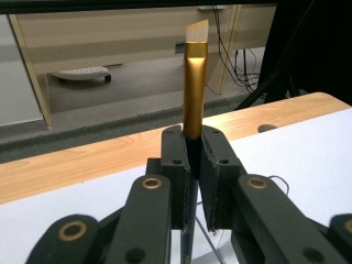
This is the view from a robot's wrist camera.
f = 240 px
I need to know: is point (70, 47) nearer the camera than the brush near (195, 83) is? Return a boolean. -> false
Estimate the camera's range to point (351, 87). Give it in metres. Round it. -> 1.24 m
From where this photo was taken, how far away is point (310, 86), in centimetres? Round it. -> 143 cm
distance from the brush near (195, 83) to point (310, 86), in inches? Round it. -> 62 in
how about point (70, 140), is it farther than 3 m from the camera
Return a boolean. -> false
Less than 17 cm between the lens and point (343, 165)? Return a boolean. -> false
